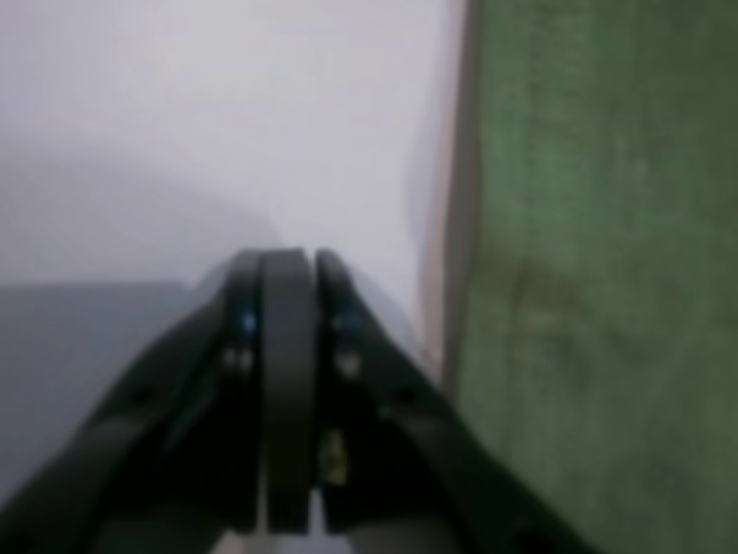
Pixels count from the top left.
The point at (567, 49) lies at roughly eleven centimetres from the camera.
The camera's distance to the point at (480, 186) comes out to eleven centimetres.
In camera coordinates, the point at (84, 48) has a depth of eleven centimetres.
The point at (583, 98) lies at roughly eleven centimetres from the camera.
Measured from the camera, the point at (136, 22) is eleven centimetres away.
The distance between the lens and the point at (137, 108) is eleven centimetres.
Seen from the camera, the point at (695, 275) lies at a depth of twelve centimetres.
